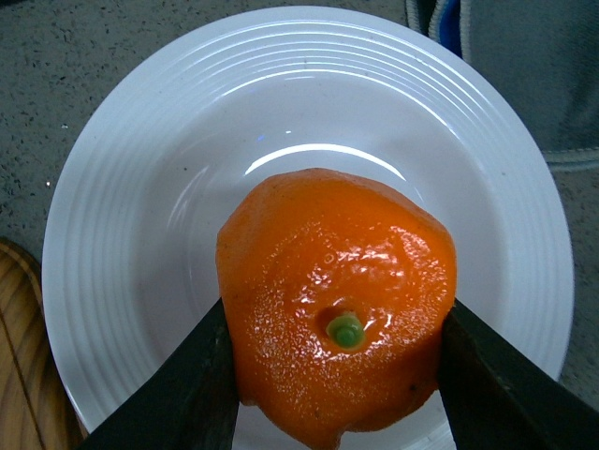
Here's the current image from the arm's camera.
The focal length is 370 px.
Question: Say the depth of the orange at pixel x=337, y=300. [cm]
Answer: 7.9 cm.

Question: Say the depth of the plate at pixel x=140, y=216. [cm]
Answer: 14.9 cm.

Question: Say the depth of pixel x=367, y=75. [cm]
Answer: 16.7 cm.

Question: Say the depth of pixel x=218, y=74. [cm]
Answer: 16.0 cm.

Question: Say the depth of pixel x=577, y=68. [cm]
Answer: 22.7 cm.

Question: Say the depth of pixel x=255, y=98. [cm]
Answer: 16.6 cm.

